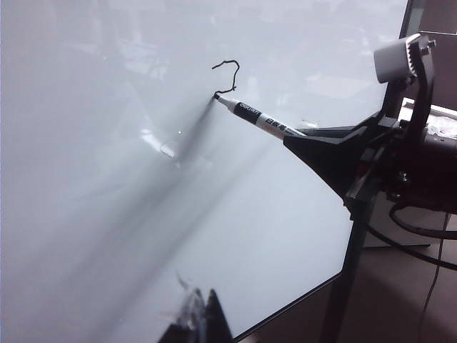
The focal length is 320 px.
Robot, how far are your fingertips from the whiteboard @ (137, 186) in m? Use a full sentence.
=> From the fingertips, the distance to the whiteboard @ (137, 186) comes to 0.25 m.
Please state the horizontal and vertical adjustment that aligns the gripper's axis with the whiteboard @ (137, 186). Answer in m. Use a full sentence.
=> To center the whiteboard @ (137, 186) on the tool axis, the gripper moves 0.09 m to the left and 0.09 m down.
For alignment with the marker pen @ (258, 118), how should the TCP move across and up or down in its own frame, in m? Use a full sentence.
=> To center the marker pen @ (258, 118) on the tool axis, the gripper moves 0.03 m to the right and 0.03 m down.
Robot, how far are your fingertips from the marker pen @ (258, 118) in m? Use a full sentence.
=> From the fingertips, the distance to the marker pen @ (258, 118) comes to 0.25 m.
